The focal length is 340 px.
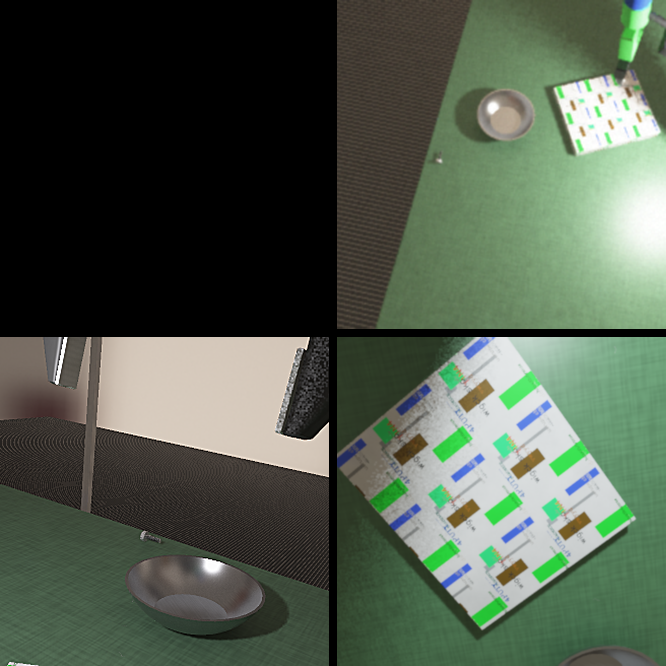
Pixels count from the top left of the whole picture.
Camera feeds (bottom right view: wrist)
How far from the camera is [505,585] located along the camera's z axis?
1.051ft

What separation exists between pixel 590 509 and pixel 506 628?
155mm

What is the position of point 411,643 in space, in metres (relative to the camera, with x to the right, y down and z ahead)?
(-0.095, 0.150, 0.353)

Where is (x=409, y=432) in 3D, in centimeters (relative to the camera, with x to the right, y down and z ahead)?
(-7.9, -5.9, 28.6)

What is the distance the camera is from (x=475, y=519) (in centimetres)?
30.5

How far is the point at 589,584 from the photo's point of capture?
35.1cm

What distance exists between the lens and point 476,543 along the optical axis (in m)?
0.310

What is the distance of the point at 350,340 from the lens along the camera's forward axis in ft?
0.951

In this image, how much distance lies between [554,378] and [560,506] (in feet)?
0.381

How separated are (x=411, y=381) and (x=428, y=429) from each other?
0.170 ft

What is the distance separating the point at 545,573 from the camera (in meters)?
0.320

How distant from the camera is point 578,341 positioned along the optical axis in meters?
0.301

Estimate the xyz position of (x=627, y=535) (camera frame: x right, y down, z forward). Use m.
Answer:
(0.127, 0.034, 0.342)

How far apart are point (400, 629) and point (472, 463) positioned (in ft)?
0.636

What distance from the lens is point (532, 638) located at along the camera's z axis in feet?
1.181

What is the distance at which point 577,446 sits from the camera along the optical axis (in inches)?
11.70

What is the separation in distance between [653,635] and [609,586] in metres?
0.077
